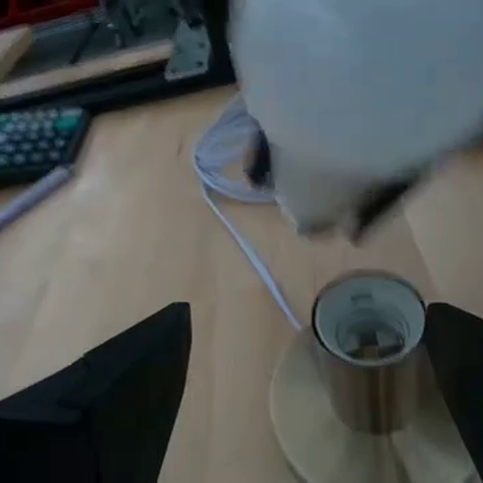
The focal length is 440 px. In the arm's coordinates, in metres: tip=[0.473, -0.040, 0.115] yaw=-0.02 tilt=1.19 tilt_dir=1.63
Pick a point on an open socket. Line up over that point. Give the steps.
Open socket: at (368, 342)
Spot straight below the gripper: (340, 468)
Offset right in the picture ≈ 0.017 m
Offset up in the picture ≈ 0.020 m
Picture right, in the arm's axes = (cos(yaw), sin(yaw)) = (cos(-0.02), sin(-0.02)) = (1.000, -0.020)
Picture up, in the arm's axes = (-sin(yaw), cos(yaw)) = (0.020, 1.000)
Move = offset right × picture right + offset up × picture up = 0.017 × (1.000, -0.020) + 0.020 × (0.020, 1.000) = (0.017, 0.020) m
Goal = tip + move = (0.473, -0.040) + (0.017, 0.020) = (0.490, -0.020) m
Length of the move = √(0.017² + 0.020²) = 0.026 m
Lined up before the move (within 0.02 m)? 0.026 ≥ 0.02, so no
